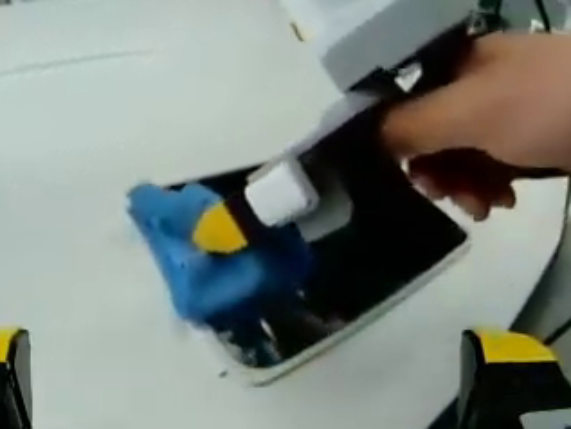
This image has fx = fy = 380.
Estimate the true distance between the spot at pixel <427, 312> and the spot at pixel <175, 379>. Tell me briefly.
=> Around 16.4 cm.
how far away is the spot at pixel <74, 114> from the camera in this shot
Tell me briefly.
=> The depth is 34.4 cm.
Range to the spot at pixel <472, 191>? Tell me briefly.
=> Estimated at 16.5 cm.
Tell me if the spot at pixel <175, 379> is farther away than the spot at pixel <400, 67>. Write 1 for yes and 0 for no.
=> 1
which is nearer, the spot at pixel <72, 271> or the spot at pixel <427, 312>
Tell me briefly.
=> The spot at pixel <72, 271> is closest.
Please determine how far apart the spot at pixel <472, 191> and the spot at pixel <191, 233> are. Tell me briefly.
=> Best guess: 15.5 cm.
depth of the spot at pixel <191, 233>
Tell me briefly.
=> The spot at pixel <191, 233> sits about 22.1 cm away.
